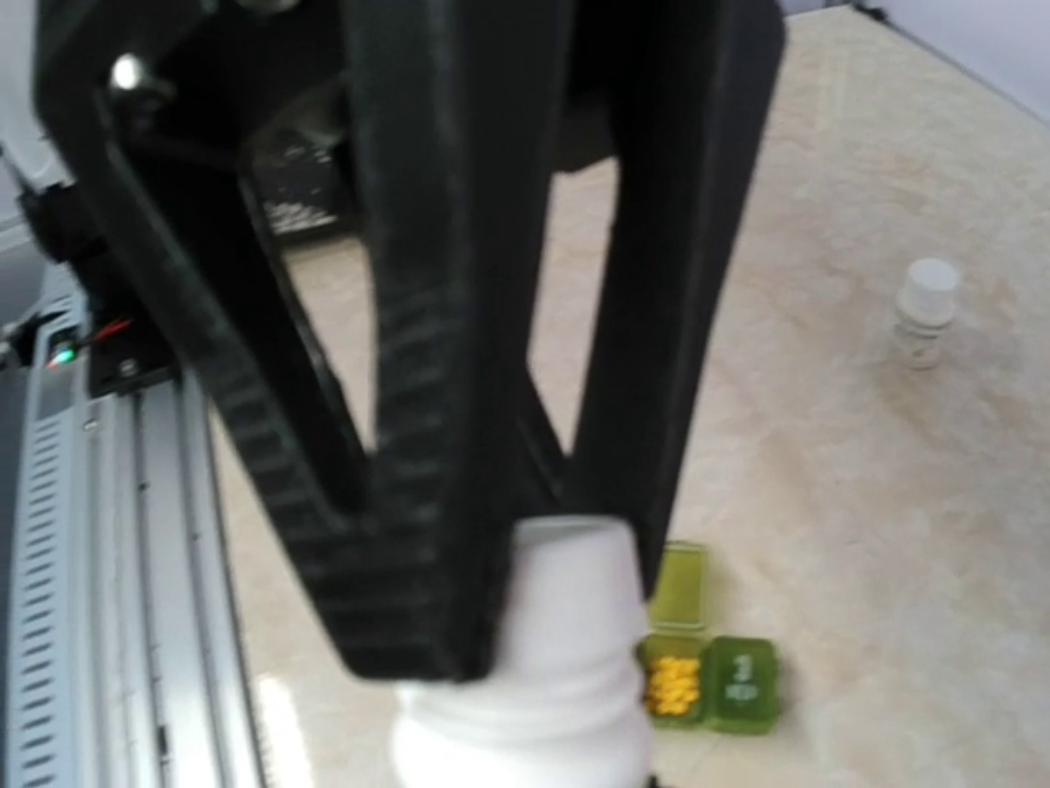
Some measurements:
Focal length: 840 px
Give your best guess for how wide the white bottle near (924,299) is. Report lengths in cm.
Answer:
3.1cm
